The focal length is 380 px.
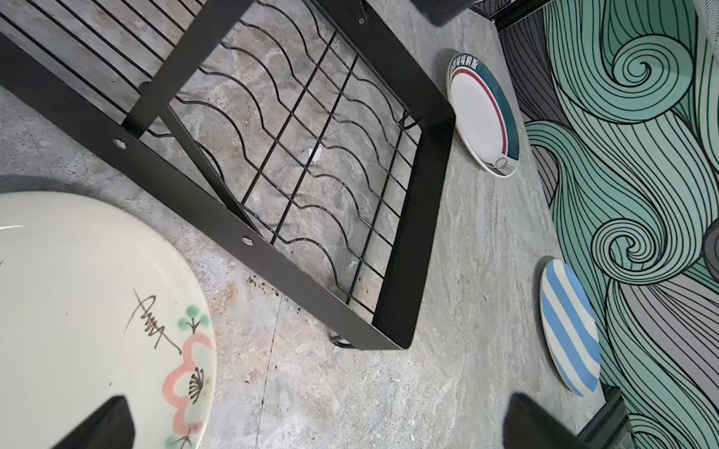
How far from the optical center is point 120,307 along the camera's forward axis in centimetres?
23.8

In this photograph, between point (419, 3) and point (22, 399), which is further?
point (22, 399)

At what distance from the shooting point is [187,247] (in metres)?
0.282

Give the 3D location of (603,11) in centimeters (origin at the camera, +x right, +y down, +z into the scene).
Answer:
(45.7, -37.9, 75.3)

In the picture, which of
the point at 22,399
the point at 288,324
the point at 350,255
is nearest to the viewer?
the point at 22,399

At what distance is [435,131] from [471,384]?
0.284 meters

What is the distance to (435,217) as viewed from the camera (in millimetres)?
386

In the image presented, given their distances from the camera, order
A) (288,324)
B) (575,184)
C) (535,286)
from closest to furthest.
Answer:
(288,324)
(535,286)
(575,184)

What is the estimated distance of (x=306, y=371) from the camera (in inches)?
13.12

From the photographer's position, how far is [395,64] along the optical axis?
43.4 cm

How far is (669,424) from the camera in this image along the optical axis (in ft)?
2.479

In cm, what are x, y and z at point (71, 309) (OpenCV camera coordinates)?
(-17.4, 4.8, 22.0)

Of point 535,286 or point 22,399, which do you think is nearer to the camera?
point 22,399

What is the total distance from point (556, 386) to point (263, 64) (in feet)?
1.969

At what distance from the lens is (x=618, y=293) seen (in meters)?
0.786

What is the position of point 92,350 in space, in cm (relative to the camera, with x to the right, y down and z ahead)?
(-16.3, 7.1, 22.5)

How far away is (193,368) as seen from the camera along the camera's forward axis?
0.837ft

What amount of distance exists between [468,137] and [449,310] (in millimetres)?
258

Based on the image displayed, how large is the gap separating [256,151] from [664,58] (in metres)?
0.747

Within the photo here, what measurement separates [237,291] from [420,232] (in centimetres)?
18.3

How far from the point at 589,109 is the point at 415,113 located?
1.610 feet

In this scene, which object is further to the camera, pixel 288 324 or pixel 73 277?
pixel 288 324

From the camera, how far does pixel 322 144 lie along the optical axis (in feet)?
1.274
